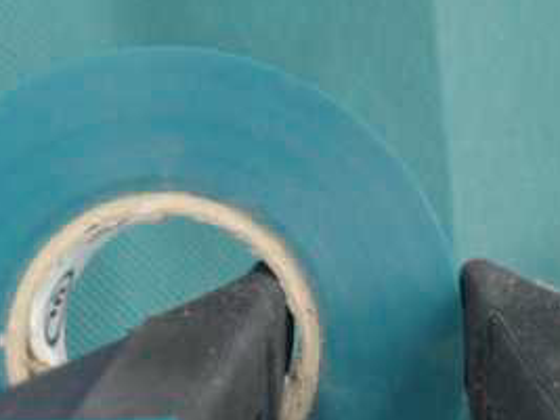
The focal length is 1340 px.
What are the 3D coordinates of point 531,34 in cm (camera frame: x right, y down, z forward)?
(4.6, -3.2, 24.4)

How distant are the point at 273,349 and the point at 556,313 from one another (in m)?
0.030

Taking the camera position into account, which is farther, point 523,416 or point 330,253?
point 330,253

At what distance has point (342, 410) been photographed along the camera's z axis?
151 mm

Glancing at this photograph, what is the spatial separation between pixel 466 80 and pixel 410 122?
0.013 metres

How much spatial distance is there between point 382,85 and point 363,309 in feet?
0.321

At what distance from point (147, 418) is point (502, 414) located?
41 mm

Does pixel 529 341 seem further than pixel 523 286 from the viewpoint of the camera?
No

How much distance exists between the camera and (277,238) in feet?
0.497

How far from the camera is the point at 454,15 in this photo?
9.61 inches

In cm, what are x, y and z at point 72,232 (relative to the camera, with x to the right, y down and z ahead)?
(-2.3, 0.3, 15.2)

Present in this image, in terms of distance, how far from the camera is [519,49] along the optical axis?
24.3 centimetres

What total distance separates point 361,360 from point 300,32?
0.345ft

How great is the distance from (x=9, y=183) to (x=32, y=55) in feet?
0.316

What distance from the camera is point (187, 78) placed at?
0.152 meters

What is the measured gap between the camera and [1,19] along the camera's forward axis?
0.803ft

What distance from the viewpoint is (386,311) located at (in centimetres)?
15.2

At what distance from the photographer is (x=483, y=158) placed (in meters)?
0.241

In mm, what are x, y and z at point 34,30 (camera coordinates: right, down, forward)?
(-44, -32, 245)

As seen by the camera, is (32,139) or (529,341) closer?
(529,341)

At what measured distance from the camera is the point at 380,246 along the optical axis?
15.2 cm
